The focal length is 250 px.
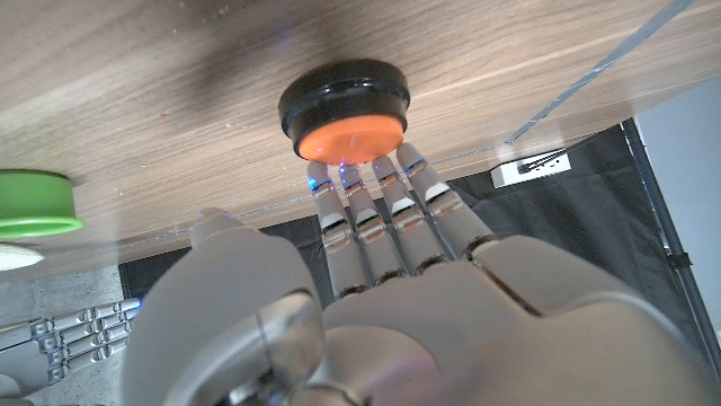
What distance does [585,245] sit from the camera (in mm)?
585

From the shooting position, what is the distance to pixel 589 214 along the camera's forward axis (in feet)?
1.91

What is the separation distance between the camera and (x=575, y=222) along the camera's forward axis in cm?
58.9

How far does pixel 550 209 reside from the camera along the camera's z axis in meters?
0.60

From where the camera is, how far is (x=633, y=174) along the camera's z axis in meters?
0.56

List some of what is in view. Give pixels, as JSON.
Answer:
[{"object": "green cup", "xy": [34, 203]}, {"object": "button", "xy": [344, 107]}]

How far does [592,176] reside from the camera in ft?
1.91

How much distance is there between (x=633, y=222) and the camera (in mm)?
563

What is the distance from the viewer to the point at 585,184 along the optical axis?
1.917ft
